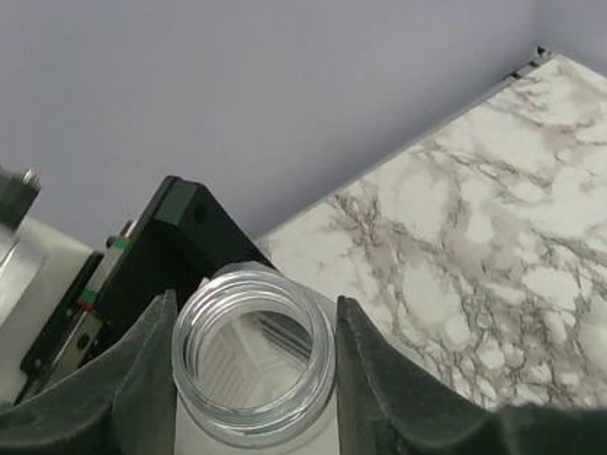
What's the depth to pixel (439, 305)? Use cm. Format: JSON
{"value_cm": 59.7}

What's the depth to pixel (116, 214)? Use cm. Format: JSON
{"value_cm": 65.2}

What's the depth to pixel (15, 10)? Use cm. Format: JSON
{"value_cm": 48.6}

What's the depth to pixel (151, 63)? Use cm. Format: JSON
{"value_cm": 56.9}

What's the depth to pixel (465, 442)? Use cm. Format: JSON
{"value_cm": 4.1}

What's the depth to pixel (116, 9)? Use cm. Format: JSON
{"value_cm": 52.5}

